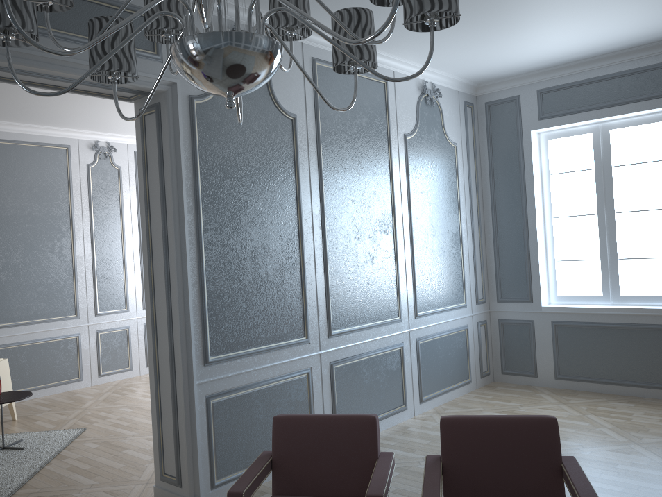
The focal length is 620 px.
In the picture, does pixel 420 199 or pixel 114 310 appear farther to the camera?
pixel 114 310

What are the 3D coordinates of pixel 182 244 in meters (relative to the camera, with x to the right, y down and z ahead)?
(-0.78, -0.02, 3.20)

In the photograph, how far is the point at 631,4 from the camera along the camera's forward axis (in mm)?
3878

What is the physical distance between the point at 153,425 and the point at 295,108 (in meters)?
2.07

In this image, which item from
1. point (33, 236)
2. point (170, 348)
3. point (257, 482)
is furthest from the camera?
point (33, 236)

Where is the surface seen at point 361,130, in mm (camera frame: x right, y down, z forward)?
(220, -841, 4392)

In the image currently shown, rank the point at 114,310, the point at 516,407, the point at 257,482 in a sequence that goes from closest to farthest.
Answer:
the point at 257,482
the point at 516,407
the point at 114,310

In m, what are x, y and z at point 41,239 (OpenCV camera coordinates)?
(-2.95, -0.10, 6.25)

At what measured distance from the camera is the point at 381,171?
14.9ft

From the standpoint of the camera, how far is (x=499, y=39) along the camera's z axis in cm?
441

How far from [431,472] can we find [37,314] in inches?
201

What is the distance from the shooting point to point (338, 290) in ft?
13.5

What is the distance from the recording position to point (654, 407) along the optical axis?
4.63 metres

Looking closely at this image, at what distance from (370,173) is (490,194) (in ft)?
5.61

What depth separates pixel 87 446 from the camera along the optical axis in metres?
4.43

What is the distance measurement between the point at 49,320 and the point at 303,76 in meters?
3.99

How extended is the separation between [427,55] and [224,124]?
197 centimetres

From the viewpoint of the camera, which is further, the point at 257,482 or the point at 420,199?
the point at 420,199

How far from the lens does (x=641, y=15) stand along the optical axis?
409 cm

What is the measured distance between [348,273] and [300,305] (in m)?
0.52

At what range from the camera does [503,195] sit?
561 cm

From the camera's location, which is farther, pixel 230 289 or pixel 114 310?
pixel 114 310

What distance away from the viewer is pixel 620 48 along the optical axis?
4810 millimetres
